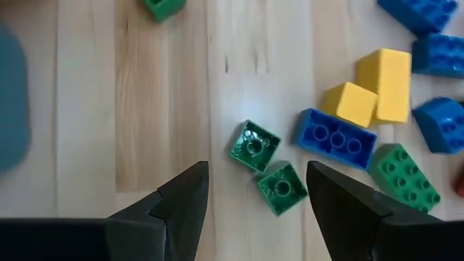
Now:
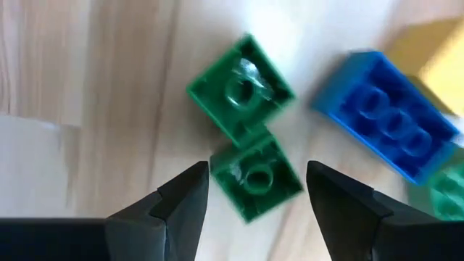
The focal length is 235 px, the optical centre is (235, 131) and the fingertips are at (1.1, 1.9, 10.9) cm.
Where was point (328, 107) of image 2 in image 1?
[299, 141]
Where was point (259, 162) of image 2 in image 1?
[280, 179]
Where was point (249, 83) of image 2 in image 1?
[256, 141]
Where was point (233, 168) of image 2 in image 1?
[262, 188]
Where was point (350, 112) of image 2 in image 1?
[313, 140]
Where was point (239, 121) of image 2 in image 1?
[259, 162]
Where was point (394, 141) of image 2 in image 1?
[343, 149]
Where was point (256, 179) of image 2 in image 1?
[281, 189]
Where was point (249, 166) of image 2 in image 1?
[275, 182]
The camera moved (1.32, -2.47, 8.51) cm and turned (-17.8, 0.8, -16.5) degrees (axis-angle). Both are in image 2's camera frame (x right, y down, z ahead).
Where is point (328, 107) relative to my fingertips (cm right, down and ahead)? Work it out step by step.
Match in image 1: (299, 141)
Lens distortion: small
Corrected for the turn = (299, 141) rotated by (17.8, -0.8, 16.5) degrees = (302, 86)
Disparity in x = 302 - 328 = -26 px
Pixels from centre = 302 - 235 = 67 px
Depth = (focal length · move right - pixels from centre · move ahead) / disparity = (235 · 1.32 - 67 · 8.51) / (-26) = (310.2 - 570.17) / (-26) = -259.97 / (-26) = 10.0 cm
Right of the camera = (x - centre x) · depth / focal length = (328 - 235) · 10.0 / 235 = 4.0 cm
Down from the camera = (y - centre y) · depth / focal length = (107 - 131) · 10.0 / 235 = -1.0 cm
From the fingertips = (right, down, depth) - fingertips = (4.0, -1.0, 10.0) - (1.1, 1.9, 10.9) = (2.9, -2.9, -0.9) cm
Would closing now pinch that exact spot? no
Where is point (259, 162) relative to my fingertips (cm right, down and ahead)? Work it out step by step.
Match in image 1: (280, 179)
Lens distortion: small
Corrected for the turn = (280, 179) rotated by (17.8, -0.8, 16.5) degrees = (271, 116)
Disparity in y = 116 - 162 = -46 px
Pixels from centre = 116 - 131 = -15 px
Depth = (focal length · move down - pixels from centre · move ahead) / disparity = (235 · (-2.47) - (-15) · 8.51) / (-46) = (-580.45 - (-127.65)) / (-46) = -452.8 / (-46) = 9.8 cm
Right of the camera = (x - centre x) · depth / focal length = (259 - 235) · 9.8 / 235 = 1.0 cm
Down from the camera = (y - centre y) · depth / focal length = (162 - 131) · 9.8 / 235 = 1.3 cm
From the fingertips = (right, down, depth) - fingertips = (1.0, 1.3, 9.8) - (1.1, 1.9, 10.9) = (-0.1, -0.6, -1.1) cm
Would closing now pinch that exact spot? yes
